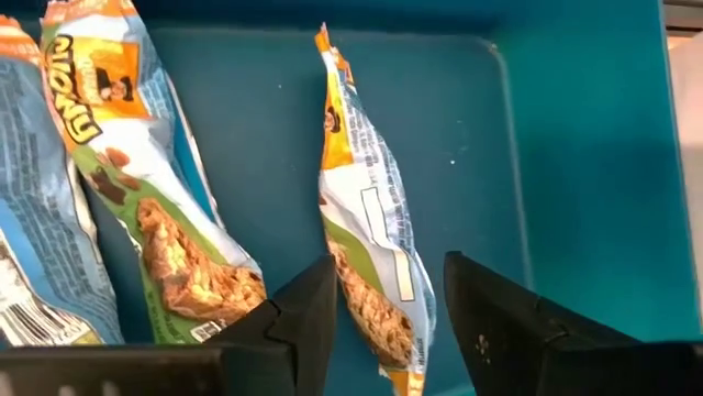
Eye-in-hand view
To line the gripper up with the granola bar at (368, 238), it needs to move 0.2 in left.
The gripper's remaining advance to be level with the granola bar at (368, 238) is 0.6 in.
